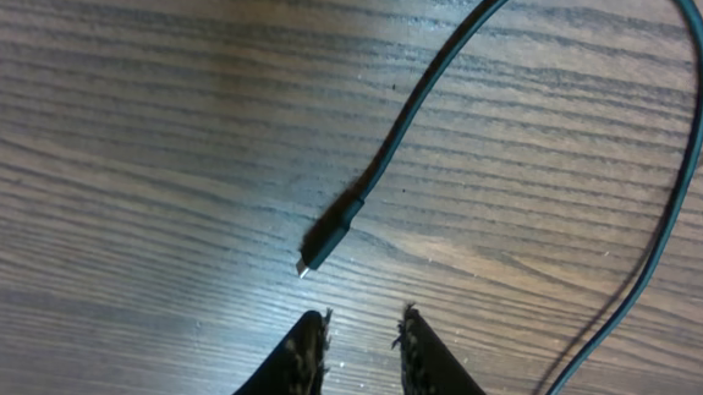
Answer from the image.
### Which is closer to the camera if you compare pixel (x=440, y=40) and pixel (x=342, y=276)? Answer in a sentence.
Pixel (x=440, y=40) is nearer.

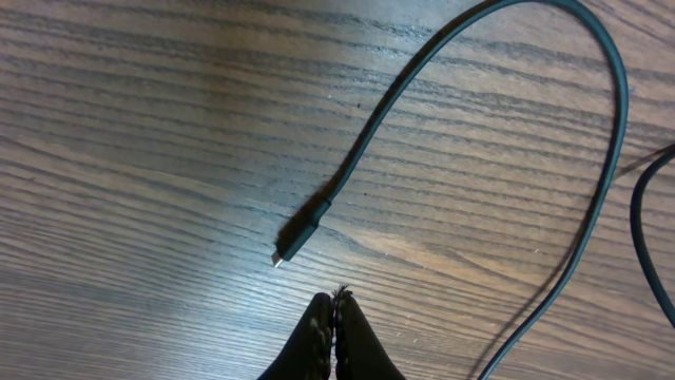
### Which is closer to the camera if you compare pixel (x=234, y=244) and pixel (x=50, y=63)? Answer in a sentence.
Pixel (x=50, y=63) is nearer.

